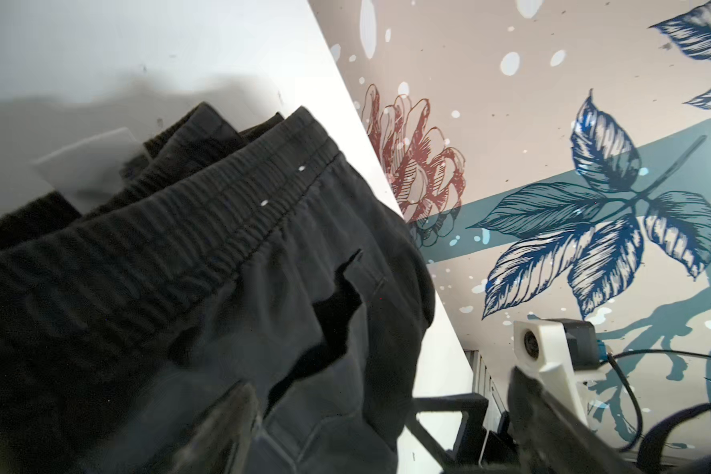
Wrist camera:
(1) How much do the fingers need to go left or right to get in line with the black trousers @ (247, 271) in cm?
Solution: Left 6.6 cm
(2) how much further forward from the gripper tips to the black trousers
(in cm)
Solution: 4.7 cm
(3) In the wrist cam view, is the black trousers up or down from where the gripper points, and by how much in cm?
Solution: Up 1.4 cm
